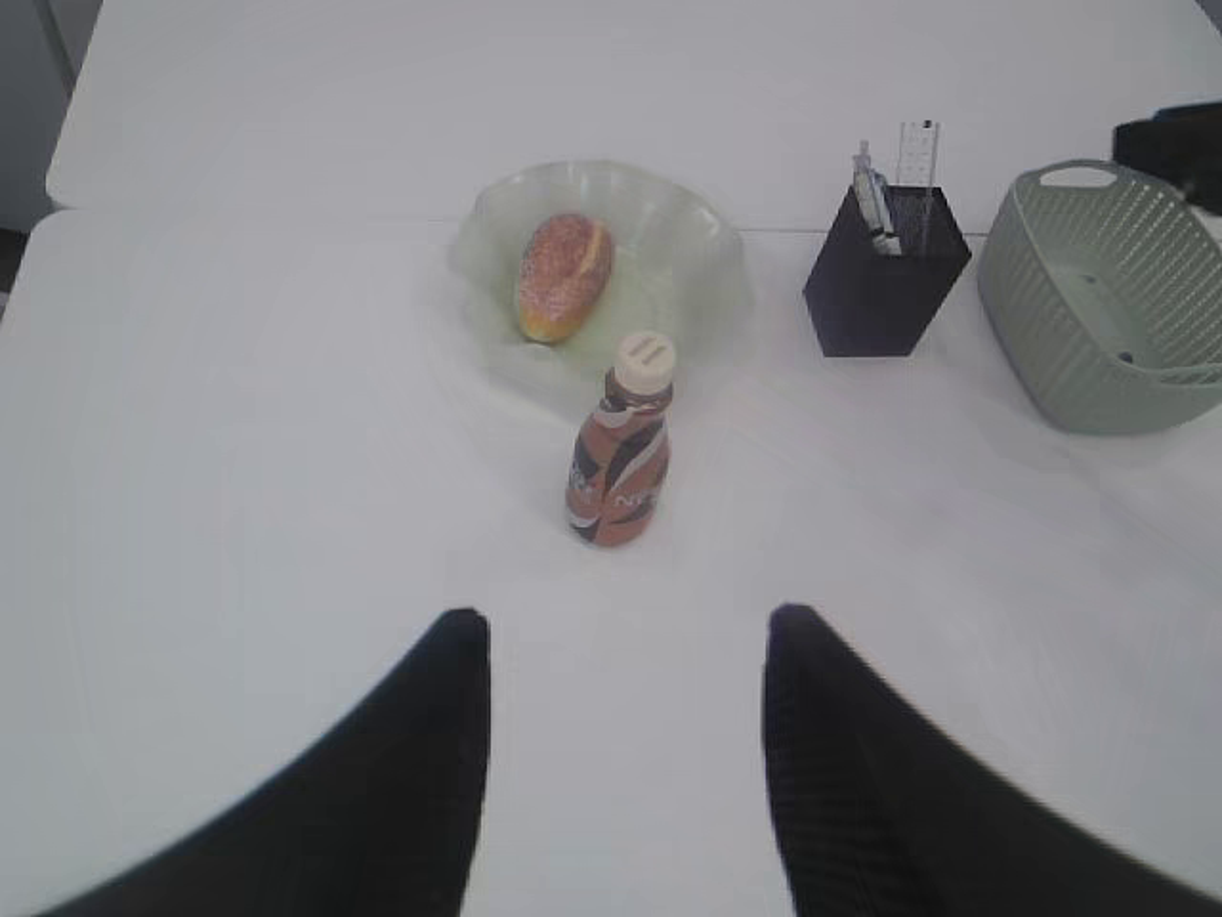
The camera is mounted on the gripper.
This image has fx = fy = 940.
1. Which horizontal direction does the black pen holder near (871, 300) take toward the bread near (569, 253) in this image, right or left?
Left.
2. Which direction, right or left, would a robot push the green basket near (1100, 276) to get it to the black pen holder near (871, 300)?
Left.
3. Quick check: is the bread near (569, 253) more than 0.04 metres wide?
Yes.
